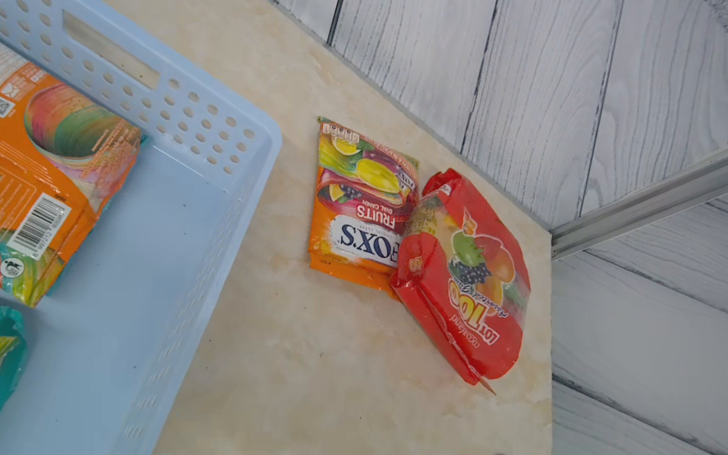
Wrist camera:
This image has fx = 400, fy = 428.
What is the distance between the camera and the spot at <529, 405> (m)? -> 0.452 metres or so.
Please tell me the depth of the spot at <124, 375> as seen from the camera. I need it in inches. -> About 9.1 inches from the camera.
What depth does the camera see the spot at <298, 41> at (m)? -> 0.450 metres, roughly.
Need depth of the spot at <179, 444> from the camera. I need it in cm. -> Approximately 23.9 centimetres.
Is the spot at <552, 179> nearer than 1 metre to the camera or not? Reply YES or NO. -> YES.
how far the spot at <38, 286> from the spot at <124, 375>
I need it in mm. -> It's about 73 millimetres.
